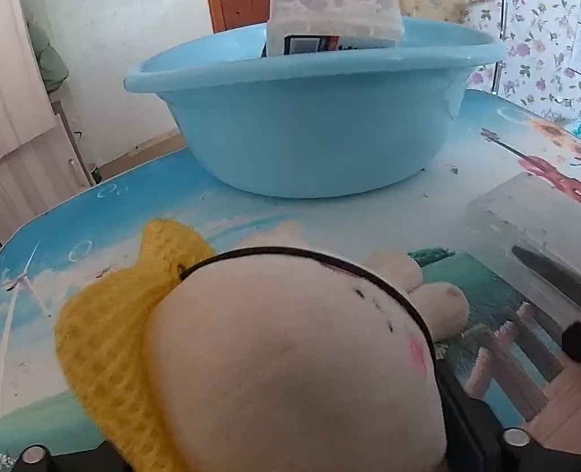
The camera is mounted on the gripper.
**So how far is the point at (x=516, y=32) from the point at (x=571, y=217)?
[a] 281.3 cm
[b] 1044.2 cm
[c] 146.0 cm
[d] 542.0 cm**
[c] 146.0 cm

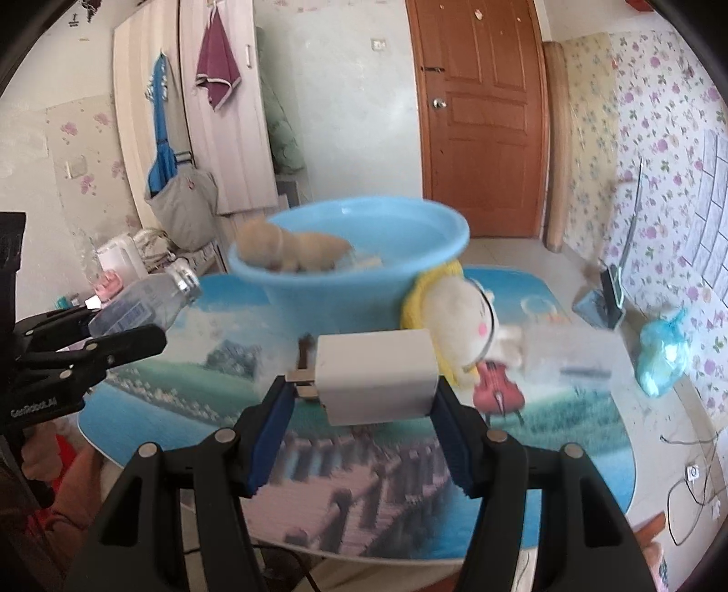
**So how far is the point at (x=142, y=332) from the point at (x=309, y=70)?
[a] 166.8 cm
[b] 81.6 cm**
[a] 166.8 cm

